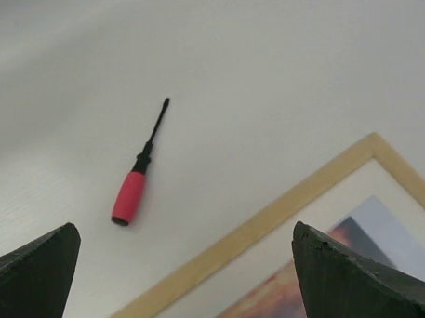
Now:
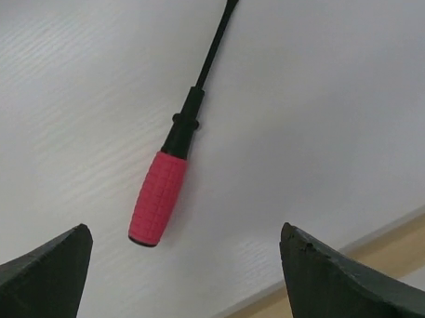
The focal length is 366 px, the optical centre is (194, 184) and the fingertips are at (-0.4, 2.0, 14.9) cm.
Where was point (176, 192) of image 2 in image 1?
[140, 194]
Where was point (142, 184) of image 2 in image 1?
[121, 187]
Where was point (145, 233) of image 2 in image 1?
[123, 211]
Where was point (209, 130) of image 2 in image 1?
[157, 163]
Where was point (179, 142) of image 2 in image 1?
[142, 167]
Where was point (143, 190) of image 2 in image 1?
[122, 190]
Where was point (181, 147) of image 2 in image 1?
[143, 170]
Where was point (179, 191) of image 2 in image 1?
[141, 194]
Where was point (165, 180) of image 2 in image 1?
[136, 186]
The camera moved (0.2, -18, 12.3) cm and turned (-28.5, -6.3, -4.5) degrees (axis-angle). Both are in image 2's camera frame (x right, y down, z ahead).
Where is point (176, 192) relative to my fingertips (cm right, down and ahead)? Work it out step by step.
Same point in image 1: (140, 194)
Lens distortion: small
Without the rotation = (140, 194) rotated by (28.5, 6.3, 4.5) degrees = (185, -4)
Disparity in y = -4 - 192 = -196 px
Pixels from centre = -4 - 184 = -188 px
Depth = (focal length * move down - pixels from centre * move ahead) / disparity = (366 * (-18) - (-188) * 12.3) / (-196) = (-6588 - (-2312.4)) / (-196) = -4275.6 / (-196) = 21.8 cm
Right of the camera = (x - centre x) * depth / focal length = (176 - 194) * 21.8 / 366 = -1.1 cm
Down from the camera = (y - centre y) * depth / focal length = (192 - 184) * 21.8 / 366 = 0.5 cm
Offset = (right, down, depth) - fingertips = (-1.1, 0.5, 21.8) - (-0.4, 2.0, 14.9) = (-0.7, -1.5, 6.9) cm
Between the fingers? no
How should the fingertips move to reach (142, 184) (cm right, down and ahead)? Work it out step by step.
Same point in image 1: (121, 187)
Lens distortion: small
Without the rotation = (121, 187) rotated by (28.5, 6.3, 4.5) degrees = (164, -14)
Disparity in y = -14 - 184 = -198 px
Pixels from centre = -14 - 184 = -198 px
Depth = (focal length * move down - pixels from centre * move ahead) / disparity = (366 * (-18) - (-198) * 12.3) / (-198) = (-6588 - (-2435.4)) / (-198) = -4152.6 / (-198) = 21.0 cm
Right of the camera = (x - centre x) * depth / focal length = (142 - 194) * 21.0 / 366 = -3.0 cm
Down from the camera = (y - centre y) * depth / focal length = (184 - 184) * 21.0 / 366 = 0.0 cm
Offset = (right, down, depth) - fingertips = (-3.0, 0.0, 21.0) - (-0.4, 2.0, 14.9) = (-2.6, -2.0, 6.1) cm
Between the fingers? no
